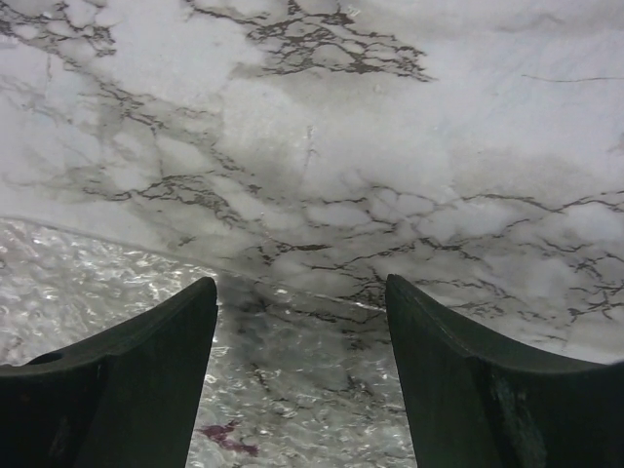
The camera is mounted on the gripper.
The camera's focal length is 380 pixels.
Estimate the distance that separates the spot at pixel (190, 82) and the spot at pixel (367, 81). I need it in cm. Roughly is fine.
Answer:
Roughly 7 centimeters.
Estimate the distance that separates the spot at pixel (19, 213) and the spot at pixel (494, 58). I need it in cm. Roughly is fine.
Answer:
Roughly 20 centimeters.
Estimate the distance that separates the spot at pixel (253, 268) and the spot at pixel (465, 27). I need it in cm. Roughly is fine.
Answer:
Roughly 12 centimeters.
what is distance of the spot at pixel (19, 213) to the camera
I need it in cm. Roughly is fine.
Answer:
Roughly 16 centimeters.
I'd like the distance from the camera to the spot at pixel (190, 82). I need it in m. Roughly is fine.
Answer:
Roughly 0.15 meters.
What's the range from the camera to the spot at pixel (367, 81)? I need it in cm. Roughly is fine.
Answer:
Roughly 14 centimeters.
